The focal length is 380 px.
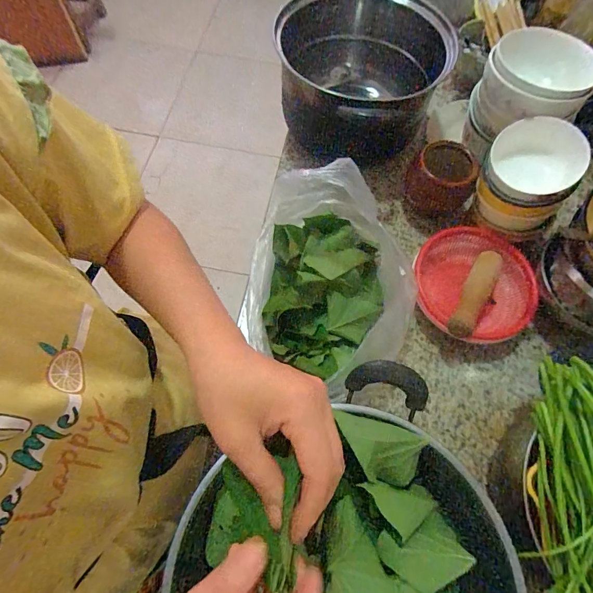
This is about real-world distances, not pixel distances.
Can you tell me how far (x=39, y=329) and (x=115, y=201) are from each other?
5.63 inches

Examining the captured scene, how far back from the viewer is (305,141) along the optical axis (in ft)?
2.338

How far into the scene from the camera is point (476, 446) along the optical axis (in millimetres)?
513

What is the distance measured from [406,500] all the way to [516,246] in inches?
15.76

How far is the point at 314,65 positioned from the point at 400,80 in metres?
0.191

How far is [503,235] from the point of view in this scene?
579 mm

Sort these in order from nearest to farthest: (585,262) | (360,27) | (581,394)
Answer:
(581,394) < (585,262) < (360,27)

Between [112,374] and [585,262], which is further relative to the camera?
[585,262]

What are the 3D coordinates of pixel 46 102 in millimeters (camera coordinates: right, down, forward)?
(-161, -125, 243)

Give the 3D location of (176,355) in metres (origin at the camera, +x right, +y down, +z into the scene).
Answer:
(-0.143, 0.070, 0.448)

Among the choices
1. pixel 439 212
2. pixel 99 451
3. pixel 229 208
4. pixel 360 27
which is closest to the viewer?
pixel 99 451

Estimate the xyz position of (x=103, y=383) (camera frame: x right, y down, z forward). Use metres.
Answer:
(-0.135, 0.060, 0.262)

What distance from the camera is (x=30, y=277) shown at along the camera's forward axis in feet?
0.715

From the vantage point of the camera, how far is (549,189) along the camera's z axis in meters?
0.499

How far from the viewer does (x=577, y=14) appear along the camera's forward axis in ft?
2.175

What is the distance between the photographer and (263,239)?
533 mm

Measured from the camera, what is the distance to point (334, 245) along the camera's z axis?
1.838ft

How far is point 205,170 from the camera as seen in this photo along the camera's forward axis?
77.48 inches

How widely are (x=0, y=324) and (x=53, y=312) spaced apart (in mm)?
34

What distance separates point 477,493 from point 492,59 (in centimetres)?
60.9

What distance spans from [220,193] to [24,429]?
6.279ft

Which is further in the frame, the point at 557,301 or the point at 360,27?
the point at 360,27

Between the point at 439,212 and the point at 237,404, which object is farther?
the point at 439,212
